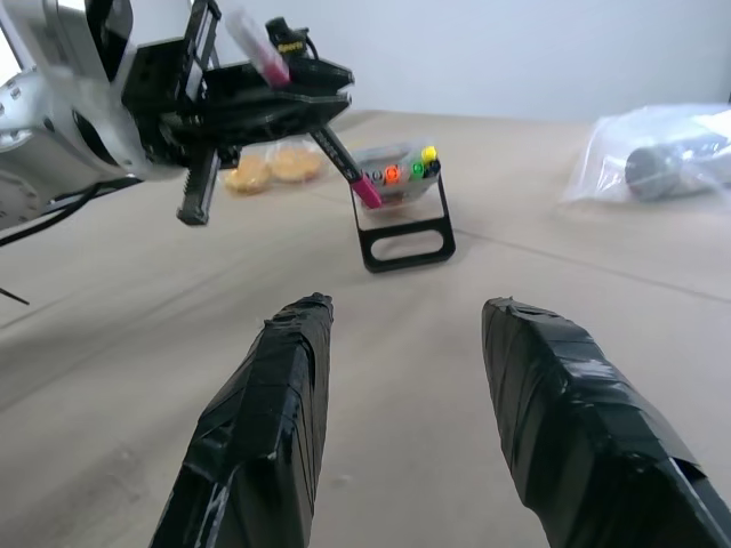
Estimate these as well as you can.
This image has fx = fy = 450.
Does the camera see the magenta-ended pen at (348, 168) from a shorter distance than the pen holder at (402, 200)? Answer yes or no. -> Yes.
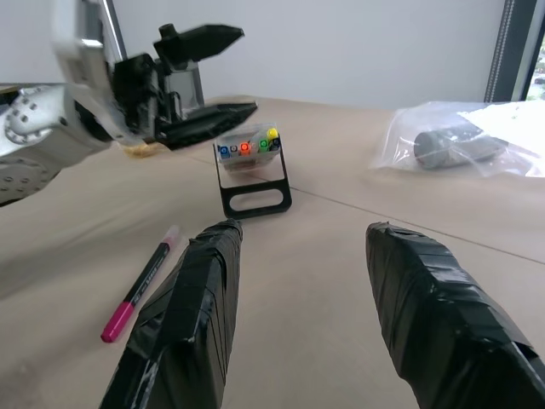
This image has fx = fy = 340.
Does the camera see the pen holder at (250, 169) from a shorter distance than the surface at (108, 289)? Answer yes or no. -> No.
